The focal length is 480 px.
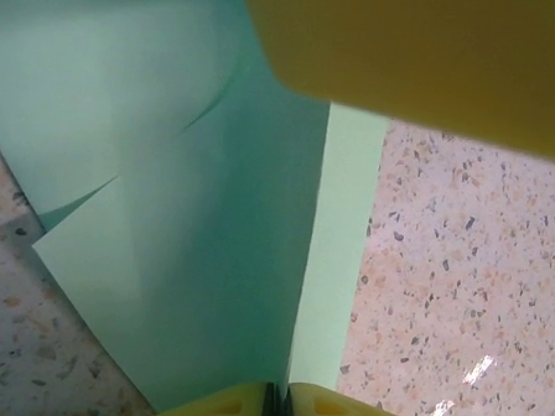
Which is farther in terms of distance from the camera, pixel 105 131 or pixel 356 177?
pixel 356 177

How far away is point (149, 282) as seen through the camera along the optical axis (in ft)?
0.299

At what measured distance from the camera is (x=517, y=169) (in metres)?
0.170

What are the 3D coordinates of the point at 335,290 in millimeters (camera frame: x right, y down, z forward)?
(14, 20, 117)

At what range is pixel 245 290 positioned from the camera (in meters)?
0.102

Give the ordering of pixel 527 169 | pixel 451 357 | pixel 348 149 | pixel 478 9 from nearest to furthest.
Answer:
pixel 478 9 < pixel 348 149 < pixel 451 357 < pixel 527 169

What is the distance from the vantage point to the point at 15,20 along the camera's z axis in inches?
3.15

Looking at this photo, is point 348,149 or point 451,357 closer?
point 348,149

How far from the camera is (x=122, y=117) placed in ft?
0.293

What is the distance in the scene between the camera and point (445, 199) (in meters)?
0.146

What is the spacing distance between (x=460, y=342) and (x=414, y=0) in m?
0.134

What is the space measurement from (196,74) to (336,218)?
4.7cm

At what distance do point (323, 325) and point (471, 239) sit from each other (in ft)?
0.214

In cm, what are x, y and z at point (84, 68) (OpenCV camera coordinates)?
(-3.4, -2.5, 8.6)

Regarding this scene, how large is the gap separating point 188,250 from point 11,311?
0.107 feet

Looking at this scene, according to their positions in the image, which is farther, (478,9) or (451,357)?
(451,357)

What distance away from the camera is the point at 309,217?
112 mm

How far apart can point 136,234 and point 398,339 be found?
7.9cm

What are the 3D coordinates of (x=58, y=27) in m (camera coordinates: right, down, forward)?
(-0.038, -0.031, 0.084)

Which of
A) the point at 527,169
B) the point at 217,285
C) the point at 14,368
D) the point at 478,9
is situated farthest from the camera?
the point at 527,169

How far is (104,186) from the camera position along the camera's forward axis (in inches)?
3.43

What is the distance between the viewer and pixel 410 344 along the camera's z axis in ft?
0.438

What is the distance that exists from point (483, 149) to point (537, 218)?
4.0 cm
